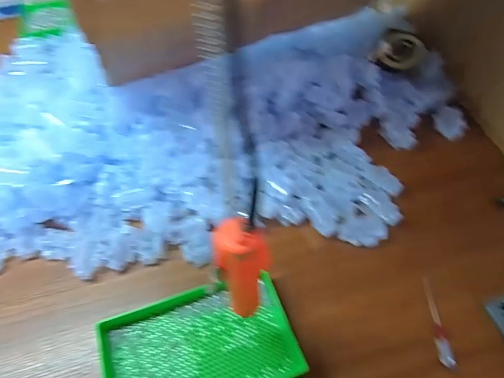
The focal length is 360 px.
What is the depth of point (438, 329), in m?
0.478
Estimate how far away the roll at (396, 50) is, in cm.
73.3
